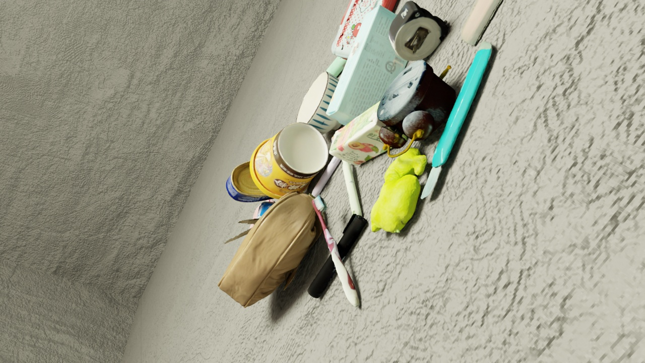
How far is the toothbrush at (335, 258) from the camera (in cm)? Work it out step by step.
Opposite edges: (315, 198), (356, 307)
Physical span across the line of sight ≈ 15.1 cm
Span in pixels = √((356 - 315)² + (307 - 198)²) = 116 px
Focal length ≈ 460 px
Depth = focal length × physical span / span in pixels = 460 × 15.1 / 116 = 59.9 cm
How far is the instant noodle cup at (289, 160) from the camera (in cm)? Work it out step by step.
Opposite edges: (255, 184), (324, 138)
Physical span across the line of sight ≈ 14.6 cm
Span in pixels = √((324 - 255)² + (184 - 138)²) = 83 px
Depth = focal length × physical span / span in pixels = 460 × 14.6 / 83 = 80.9 cm
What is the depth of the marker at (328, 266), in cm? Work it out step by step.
Opposite edges: (362, 216), (313, 297)
Physical span across the line of sight ≈ 12.6 cm
Span in pixels = √((362 - 313)² + (297 - 216)²) = 95 px
Depth = focal length × physical span / span in pixels = 460 × 12.6 / 95 = 61.0 cm
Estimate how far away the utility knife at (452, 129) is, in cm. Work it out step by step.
Opposite edges: (489, 42), (422, 199)
Physical span across the line of sight ≈ 18.0 cm
Span in pixels = √((489 - 422)² + (199 - 42)²) = 171 px
Depth = focal length × physical span / span in pixels = 460 × 18.0 / 171 = 48.4 cm
